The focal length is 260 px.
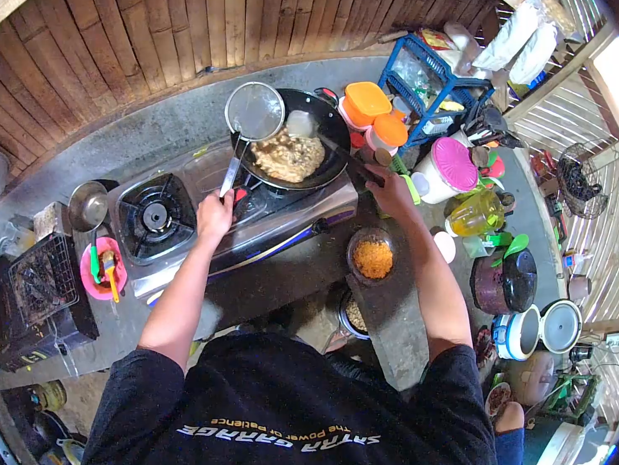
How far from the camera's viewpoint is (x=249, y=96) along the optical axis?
55.2 cm

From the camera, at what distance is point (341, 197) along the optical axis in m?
0.77

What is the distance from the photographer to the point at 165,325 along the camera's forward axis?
30.6 centimetres

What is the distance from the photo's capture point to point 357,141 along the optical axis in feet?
2.75

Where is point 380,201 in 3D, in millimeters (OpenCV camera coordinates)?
(139, -59, 483)

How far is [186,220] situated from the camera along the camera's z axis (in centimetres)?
64.3

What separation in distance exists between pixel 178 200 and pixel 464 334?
0.73 m

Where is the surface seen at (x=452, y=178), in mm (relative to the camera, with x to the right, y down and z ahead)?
(493, -182, 769)

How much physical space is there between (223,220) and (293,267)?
1.224 ft

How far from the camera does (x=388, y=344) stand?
0.81 meters

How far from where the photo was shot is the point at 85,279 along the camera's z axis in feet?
1.95

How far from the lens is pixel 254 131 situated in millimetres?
592

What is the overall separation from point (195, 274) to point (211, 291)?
32.7 centimetres

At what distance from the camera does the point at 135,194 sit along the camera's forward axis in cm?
62.7

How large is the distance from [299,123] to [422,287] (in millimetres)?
522

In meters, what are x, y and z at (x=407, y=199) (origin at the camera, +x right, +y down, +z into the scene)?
(0.184, -0.062, 0.455)

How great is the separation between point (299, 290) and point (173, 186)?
520mm

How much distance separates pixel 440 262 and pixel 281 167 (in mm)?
465
